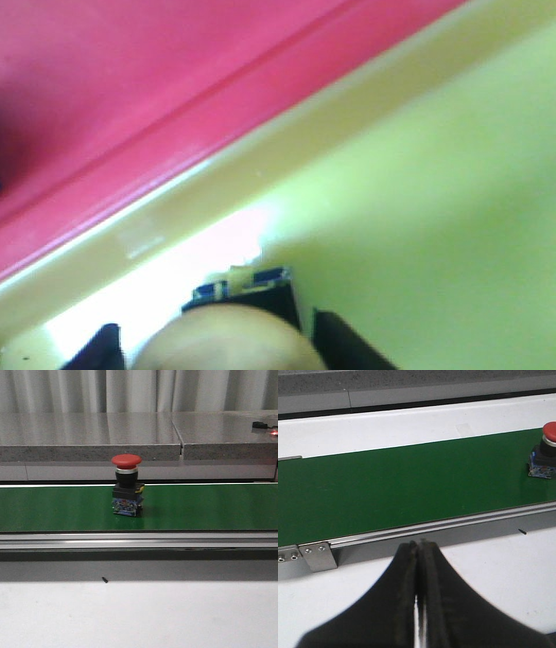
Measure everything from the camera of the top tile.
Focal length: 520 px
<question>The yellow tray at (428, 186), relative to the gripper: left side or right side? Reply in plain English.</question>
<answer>With the gripper as reference, the yellow tray at (428, 186) sits to the right.</answer>
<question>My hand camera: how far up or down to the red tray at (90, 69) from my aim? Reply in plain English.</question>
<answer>According to the wrist camera, the red tray at (90, 69) sits relative to the claw's center line at 5.5 cm up.</answer>
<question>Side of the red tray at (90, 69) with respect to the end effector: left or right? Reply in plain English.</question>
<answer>For alignment with the red tray at (90, 69), the direction of travel is left.</answer>
